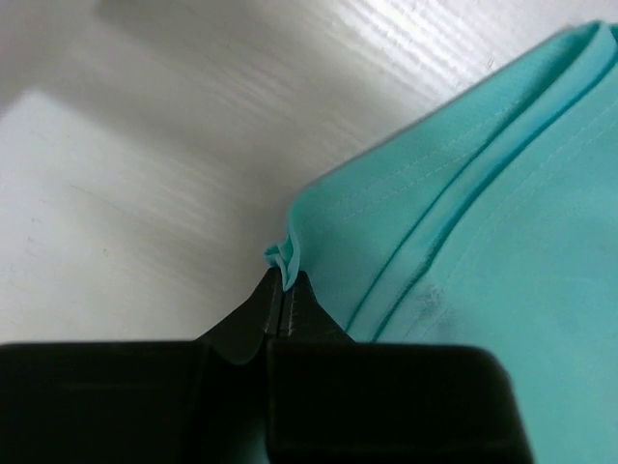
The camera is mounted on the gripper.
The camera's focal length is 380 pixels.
How far off is point (526, 81) from whoever took this picture?
[A] 12.1cm
[B] 4.9cm
[C] 7.7cm
Answer: A
Tell me the distance between the camera and point (394, 168).
[A] 9.5cm
[B] 13.4cm
[C] 4.8cm
[D] 6.7cm
Answer: B
Depth reading at point (81, 304)?
[A] 37.8cm
[B] 16.1cm
[C] 24.6cm
Answer: B
At what distance from the camera does point (81, 188) appear?
[A] 26.4cm
[B] 14.0cm
[C] 49.9cm
Answer: B
Which one is farther, camera-wise: point (488, 26) or point (182, 266)?
[A] point (488, 26)
[B] point (182, 266)
Answer: B
How far away does point (67, 213) sit from the point where this was shot?
[A] 14.4cm
[B] 7.8cm
[C] 4.3cm
Answer: A
how far point (394, 168) from point (182, 266)
[A] 2.4cm
[B] 9.0cm
[C] 4.7cm
Answer: B
